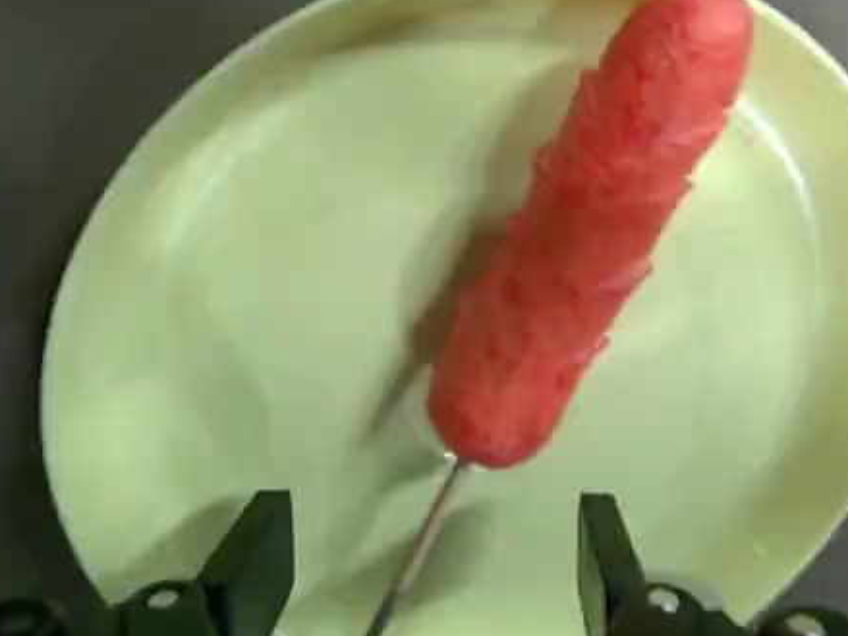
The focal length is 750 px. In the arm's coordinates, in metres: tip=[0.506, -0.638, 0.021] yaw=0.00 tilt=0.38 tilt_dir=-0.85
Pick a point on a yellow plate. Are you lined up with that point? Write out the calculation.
Yellow plate: at (244, 346)
Spot straight below the gripper: (435, 513)
Gap right in the picture ≈ -0.034 m
Gap up in the picture ≈ 0.040 m
Picture right, in the arm's axes = (cos(yaw), sin(yaw)) = (cos(0.00), sin(0.00)) = (1.000, 0.000)
Picture up, in the arm's axes = (-sin(yaw), cos(yaw)) = (0.000, 1.000)
Move = gap right · picture right + gap up · picture up = -0.034 · (1.000, 0.000) + 0.040 · (0.000, 1.000) = (-0.034, 0.040) m
Target = tip + move = (0.506, -0.638) + (-0.034, 0.040) = (0.472, -0.598) m
Distance to move = √((-0.034)² + 0.040²) = 0.052 m
Lined up (within 0.02 m)? 0.052 ≥ 0.02, so no
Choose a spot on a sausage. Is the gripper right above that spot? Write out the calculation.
Sausage: at (603, 221)
Spot straight below the gripper: (435, 513)
Gap right in the picture ≈ 0.026 m
Gap up in the picture ≈ 0.069 m
Picture right, in the arm's axes = (cos(yaw), sin(yaw)) = (cos(0.00), sin(0.00)) = (1.000, 0.000)
Picture up, in the arm's axes = (-sin(yaw), cos(yaw)) = (0.000, 1.000)
Move = gap right · picture right + gap up · picture up = 0.026 · (1.000, 0.000) + 0.069 · (0.000, 1.000) = (0.026, 0.069) m
Target = tip + move = (0.506, -0.638) + (0.026, 0.069) = (0.532, -0.569) m
Distance to move = √(0.026² + 0.069²) = 0.074 m
Lined up (within 0.02 m)? 0.074 ≥ 0.02, so no
